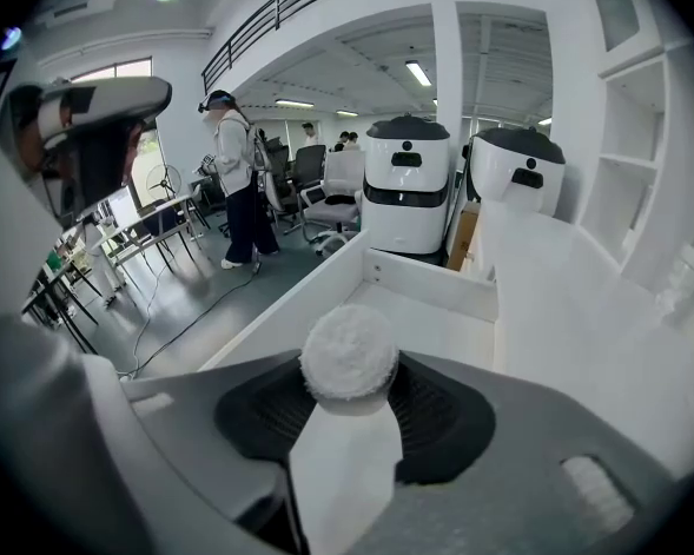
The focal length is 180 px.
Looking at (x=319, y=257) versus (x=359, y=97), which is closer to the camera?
(x=319, y=257)

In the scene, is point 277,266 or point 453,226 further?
point 277,266

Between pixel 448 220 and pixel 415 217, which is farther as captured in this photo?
pixel 448 220

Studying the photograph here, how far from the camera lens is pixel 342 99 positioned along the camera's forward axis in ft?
11.23

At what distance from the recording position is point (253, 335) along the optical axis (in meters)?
0.18

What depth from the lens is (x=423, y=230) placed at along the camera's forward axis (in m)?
1.03

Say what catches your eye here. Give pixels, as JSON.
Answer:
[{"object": "small white fluffy ball", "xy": [349, 351]}]

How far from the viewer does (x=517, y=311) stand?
0.496 ft

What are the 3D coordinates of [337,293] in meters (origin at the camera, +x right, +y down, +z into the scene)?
(-0.017, 0.030, 0.318)

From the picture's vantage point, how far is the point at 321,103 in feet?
11.32

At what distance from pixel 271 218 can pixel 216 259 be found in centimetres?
90.4

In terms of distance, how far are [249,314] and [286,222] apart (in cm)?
157.2

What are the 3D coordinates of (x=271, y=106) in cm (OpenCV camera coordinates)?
(-213.8, -459.9, 340.0)

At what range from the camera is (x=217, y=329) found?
42.94 inches

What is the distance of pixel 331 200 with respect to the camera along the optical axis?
61.24 inches

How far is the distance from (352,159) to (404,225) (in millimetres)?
887

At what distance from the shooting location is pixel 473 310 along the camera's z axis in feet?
0.92

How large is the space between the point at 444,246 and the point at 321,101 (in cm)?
514.5
